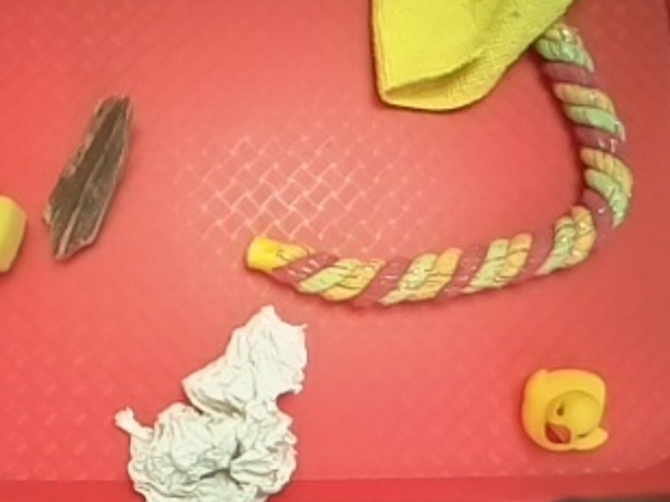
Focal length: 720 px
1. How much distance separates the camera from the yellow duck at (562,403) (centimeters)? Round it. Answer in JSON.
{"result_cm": 27}
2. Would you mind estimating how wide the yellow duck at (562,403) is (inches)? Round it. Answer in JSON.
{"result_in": 1}
